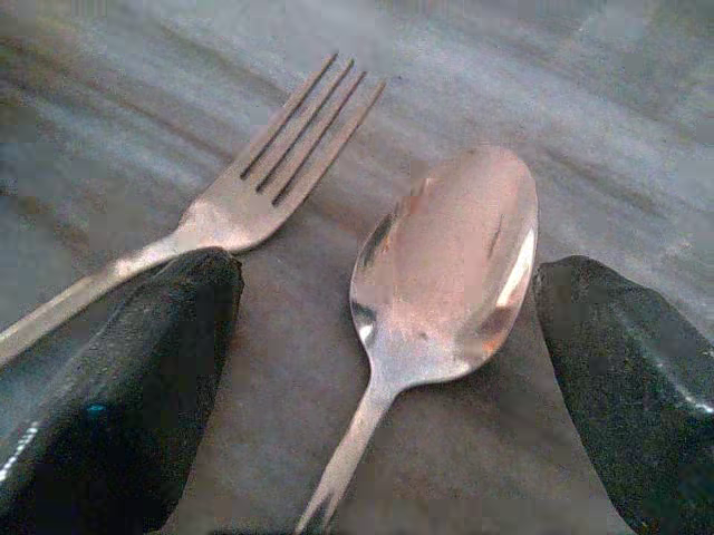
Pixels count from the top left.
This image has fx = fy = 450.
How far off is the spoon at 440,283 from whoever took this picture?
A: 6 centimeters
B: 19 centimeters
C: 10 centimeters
C
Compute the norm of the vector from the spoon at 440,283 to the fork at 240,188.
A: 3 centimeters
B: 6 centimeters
B
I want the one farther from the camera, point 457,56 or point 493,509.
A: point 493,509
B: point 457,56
B
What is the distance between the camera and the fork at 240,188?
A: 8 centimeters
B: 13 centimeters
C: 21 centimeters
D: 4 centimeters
B
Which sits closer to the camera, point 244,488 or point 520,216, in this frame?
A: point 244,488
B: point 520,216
A
